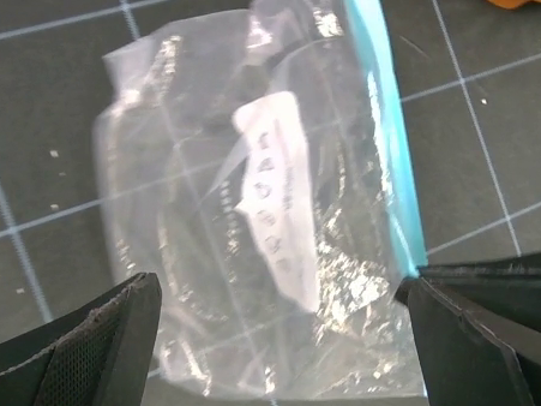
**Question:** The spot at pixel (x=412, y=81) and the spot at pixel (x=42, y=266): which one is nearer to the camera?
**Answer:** the spot at pixel (x=42, y=266)

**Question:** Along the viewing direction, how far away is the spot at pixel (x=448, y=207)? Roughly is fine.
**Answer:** roughly 33 centimeters

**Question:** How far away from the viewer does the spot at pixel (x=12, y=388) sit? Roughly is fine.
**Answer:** roughly 7 centimeters

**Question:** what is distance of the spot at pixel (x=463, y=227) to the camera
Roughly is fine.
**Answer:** roughly 34 centimeters

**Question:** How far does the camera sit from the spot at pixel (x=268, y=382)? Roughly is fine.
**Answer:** roughly 29 centimeters

